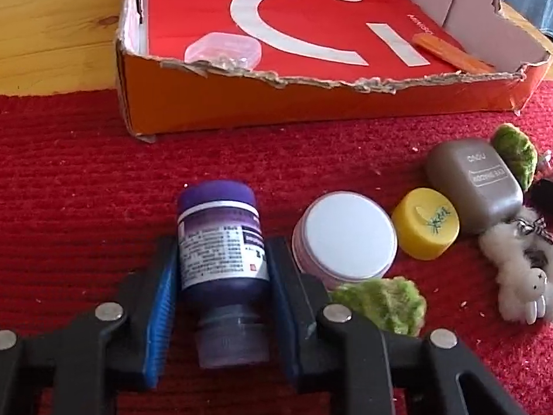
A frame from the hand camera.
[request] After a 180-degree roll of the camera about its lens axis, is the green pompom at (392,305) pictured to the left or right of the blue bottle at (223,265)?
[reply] left
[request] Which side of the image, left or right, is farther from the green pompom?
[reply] left
